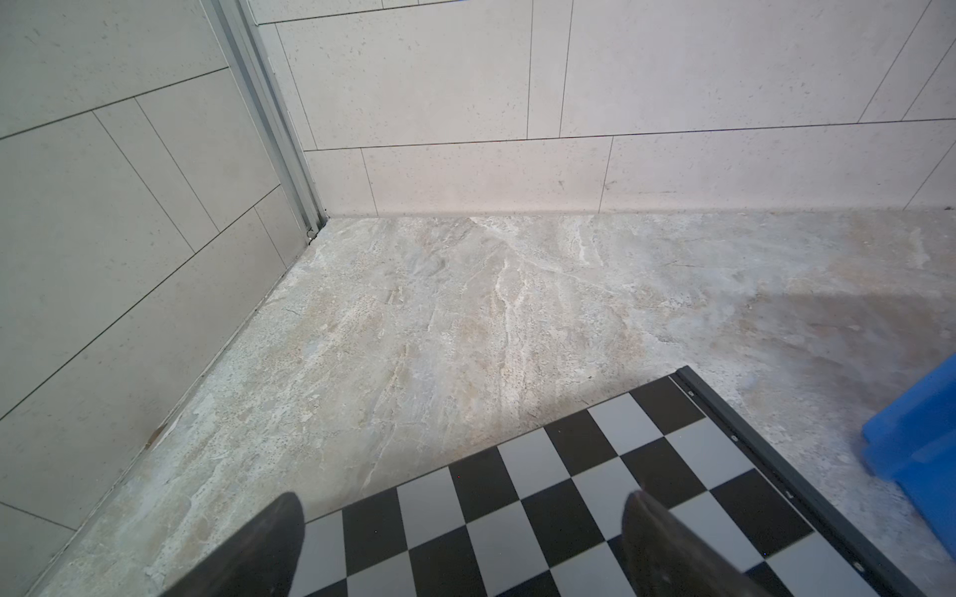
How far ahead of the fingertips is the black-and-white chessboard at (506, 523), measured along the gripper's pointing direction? Around 29 millimetres to go.
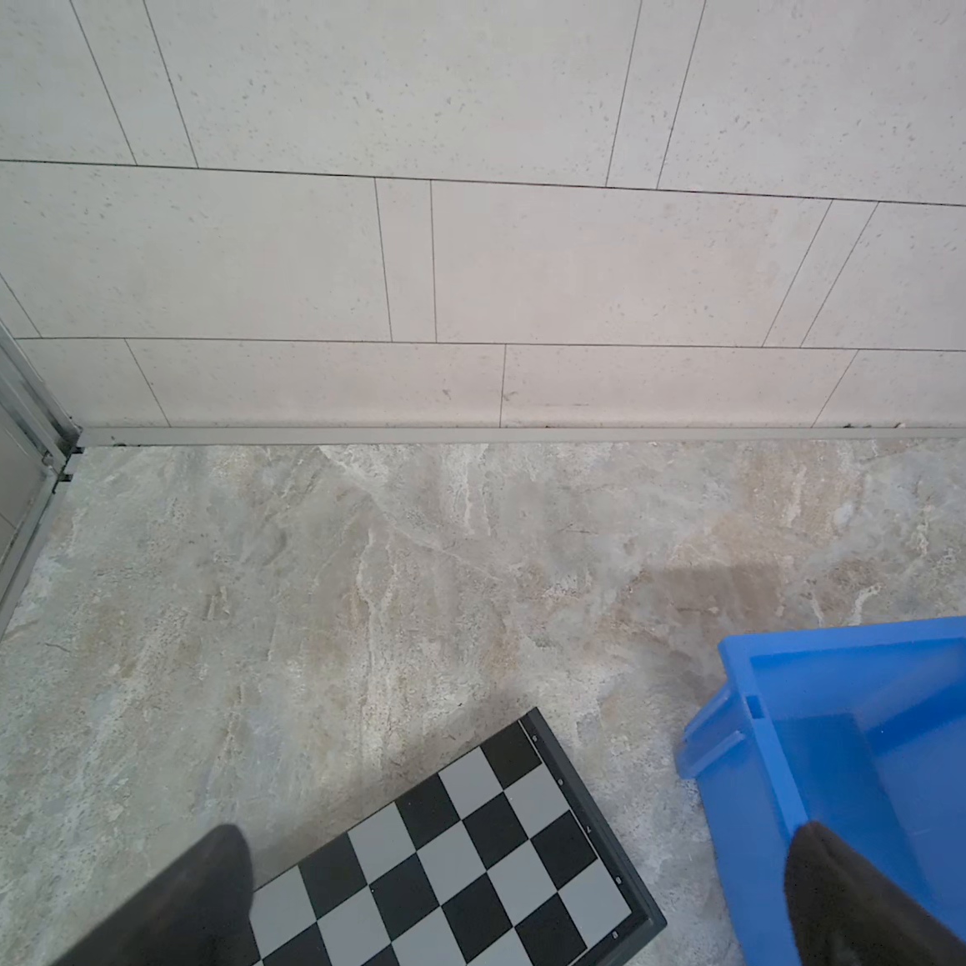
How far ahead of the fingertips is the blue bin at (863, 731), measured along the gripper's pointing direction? Around 214 millimetres to go.
